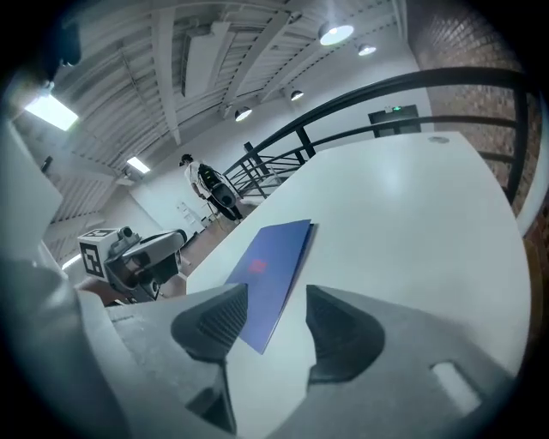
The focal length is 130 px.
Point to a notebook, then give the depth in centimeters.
269,266, 20.2 cm
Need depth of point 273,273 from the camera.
About 18.5 cm
